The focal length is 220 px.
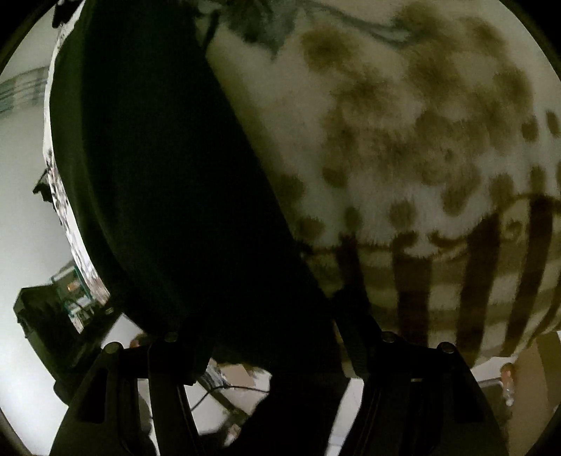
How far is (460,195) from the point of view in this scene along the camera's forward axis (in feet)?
0.297

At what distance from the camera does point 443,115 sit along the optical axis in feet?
0.252
